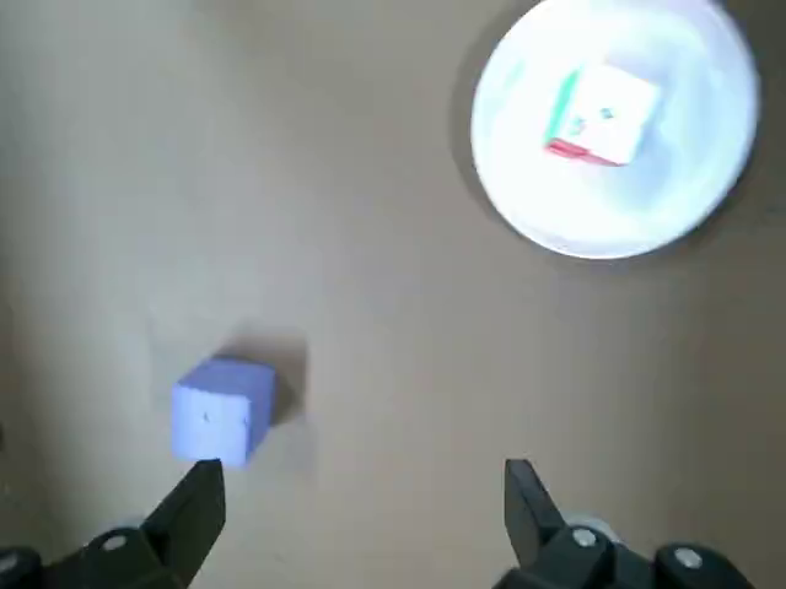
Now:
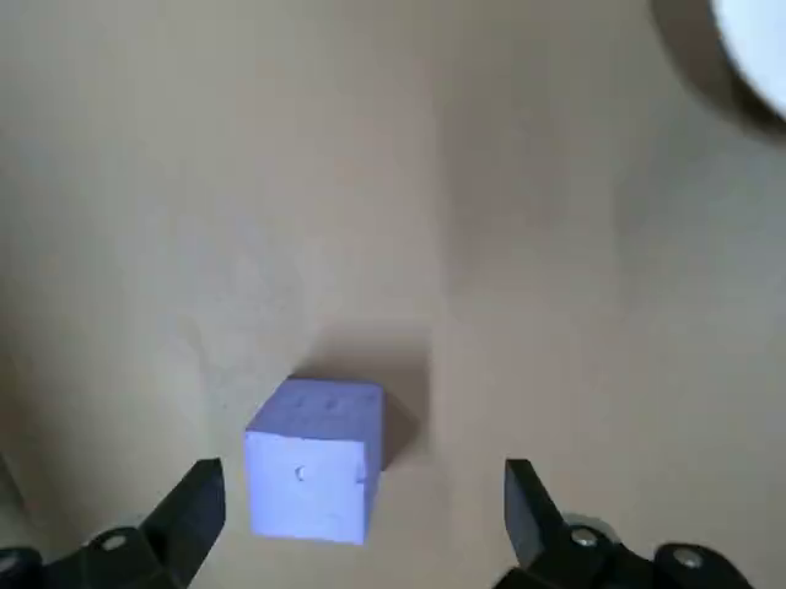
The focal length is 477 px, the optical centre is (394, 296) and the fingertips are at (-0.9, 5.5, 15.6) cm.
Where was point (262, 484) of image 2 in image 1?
[182, 420]
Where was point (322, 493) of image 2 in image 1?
[220, 430]
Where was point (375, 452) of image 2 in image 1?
[263, 410]
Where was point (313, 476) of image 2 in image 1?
[216, 419]
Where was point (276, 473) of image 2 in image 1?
[192, 414]
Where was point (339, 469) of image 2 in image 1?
[233, 415]
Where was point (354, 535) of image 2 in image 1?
[238, 459]
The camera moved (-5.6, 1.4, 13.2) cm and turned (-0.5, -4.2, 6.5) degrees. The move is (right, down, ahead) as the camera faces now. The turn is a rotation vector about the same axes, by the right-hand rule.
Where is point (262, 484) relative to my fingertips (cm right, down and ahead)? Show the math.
Same point in image 1: (182, 420)
Lens distortion: small
Corrected for the turn = (182, 420) rotated by (0.5, 4.2, -6.5) degrees = (237, 433)
Parallax in y = 433 - 484 = -51 px
Pixels from centre = 433 - 296 = 137 px
Depth = (focal length * move down - pixels from centre * move ahead) / parallax = (477 * 1.4 - 137 * 13.2) / (-51) = (667.8 - 1808.4) / (-51) = -1140.6 / (-51) = 22.4 cm
Right of the camera = (x - centre x) * depth / focal length = (262 - 394) * 22.4 / 477 = -6.2 cm
Down from the camera = (y - centre y) * depth / focal length = (484 - 296) * 22.4 / 477 = 8.8 cm
Offset = (right, down, depth) - fingertips = (-6.2, 8.8, 22.4) - (-0.9, 5.5, 15.6) = (-5.3, 3.3, 6.8) cm
Between the fingers? no
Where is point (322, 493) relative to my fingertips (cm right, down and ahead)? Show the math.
Same point in image 1: (220, 430)
Lens distortion: small
Corrected for the turn = (220, 430) rotated by (0.5, 4.2, -6.5) degrees = (274, 439)
Parallax in y = 439 - 493 = -54 px
Pixels from centre = 439 - 296 = 143 px
Depth = (focal length * move down - pixels from centre * move ahead) / parallax = (477 * 1.4 - 143 * 13.2) / (-54) = (667.8 - 1887.6) / (-54) = -1219.8 / (-54) = 22.6 cm
Right of the camera = (x - centre x) * depth / focal length = (322 - 394) * 22.6 / 477 = -3.4 cm
Down from the camera = (y - centre y) * depth / focal length = (493 - 296) * 22.6 / 477 = 9.3 cm
Offset = (right, down, depth) - fingertips = (-3.4, 9.3, 22.6) - (-0.9, 5.5, 15.6) = (-2.5, 3.8, 7.0) cm
Between the fingers? no
